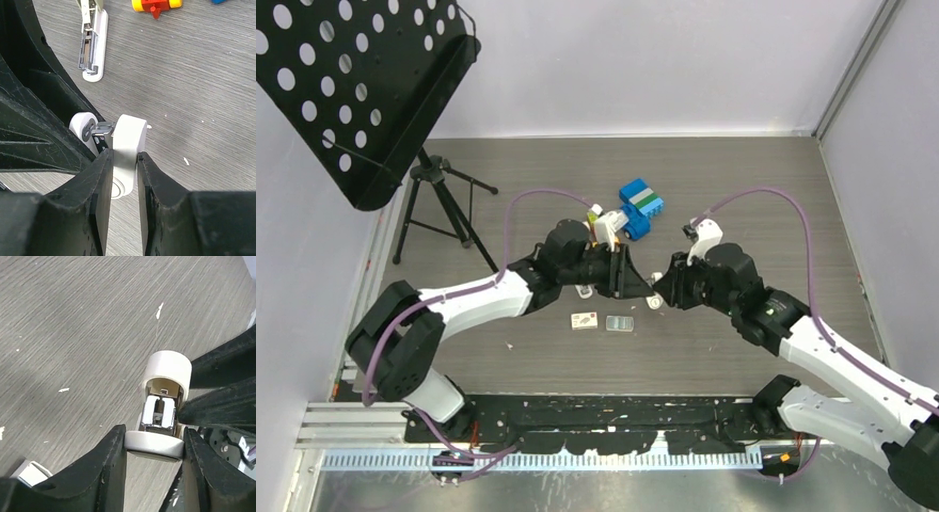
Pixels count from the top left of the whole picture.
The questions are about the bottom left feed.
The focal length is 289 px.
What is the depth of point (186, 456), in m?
0.10
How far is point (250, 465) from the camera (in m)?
0.48
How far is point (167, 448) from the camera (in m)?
0.12
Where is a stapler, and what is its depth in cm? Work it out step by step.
Pixel: (166, 369)
Opposite edges: (152, 459), (163, 350)
Size in the image = sqrt((163 - 152)^2 + (459 - 350)^2) = 110 px
Actual size: about 4.9 cm
Depth = focal length * actual size / size in the image = 289 * 4.9 / 110 = 12.9 cm
